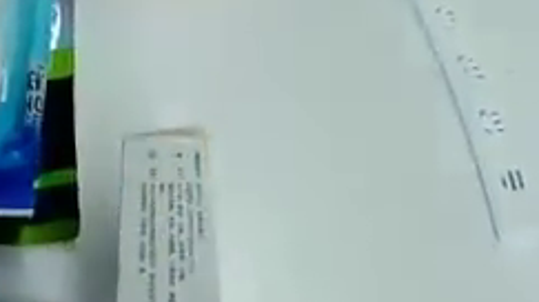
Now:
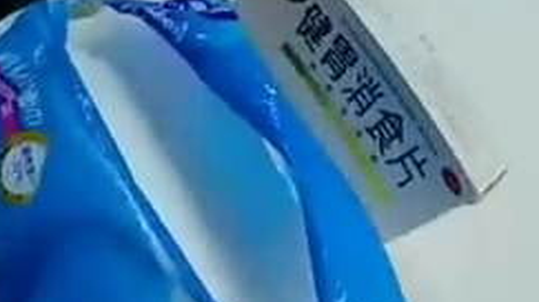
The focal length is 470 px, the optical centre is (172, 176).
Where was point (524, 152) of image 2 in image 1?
out of view
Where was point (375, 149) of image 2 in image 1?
out of view
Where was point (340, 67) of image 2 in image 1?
out of view
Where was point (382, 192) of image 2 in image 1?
out of view
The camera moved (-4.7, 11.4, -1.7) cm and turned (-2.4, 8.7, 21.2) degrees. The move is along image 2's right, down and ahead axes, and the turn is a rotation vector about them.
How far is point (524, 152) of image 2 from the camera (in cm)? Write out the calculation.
In image 1: out of view, so can't triangulate
Estimated depth ≈ 21.9 cm
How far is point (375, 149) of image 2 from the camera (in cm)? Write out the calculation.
In image 1: out of view, so can't triangulate
Estimated depth ≈ 14.7 cm
